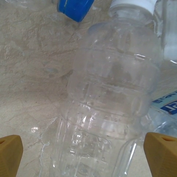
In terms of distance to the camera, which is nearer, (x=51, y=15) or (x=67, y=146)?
(x=51, y=15)

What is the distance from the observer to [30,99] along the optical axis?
5.50 inches

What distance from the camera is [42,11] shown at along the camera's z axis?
127mm

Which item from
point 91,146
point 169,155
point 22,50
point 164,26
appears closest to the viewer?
point 169,155

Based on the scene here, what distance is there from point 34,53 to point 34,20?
0.098 ft

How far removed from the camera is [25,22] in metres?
0.127

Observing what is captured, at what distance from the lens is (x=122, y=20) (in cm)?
10.8

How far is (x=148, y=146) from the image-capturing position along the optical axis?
0.293 feet

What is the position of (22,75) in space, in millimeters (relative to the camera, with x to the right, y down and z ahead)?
(-64, -13, 135)

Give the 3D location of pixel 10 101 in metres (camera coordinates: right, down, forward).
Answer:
(-0.077, 0.013, 0.138)

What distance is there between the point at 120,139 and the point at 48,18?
13.7 centimetres

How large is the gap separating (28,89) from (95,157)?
10.2cm

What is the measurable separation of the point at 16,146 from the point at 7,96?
6.8cm

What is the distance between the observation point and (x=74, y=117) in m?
0.144

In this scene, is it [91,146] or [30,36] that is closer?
[30,36]

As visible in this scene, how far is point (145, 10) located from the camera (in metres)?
0.097

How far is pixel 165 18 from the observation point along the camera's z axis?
10.9 cm
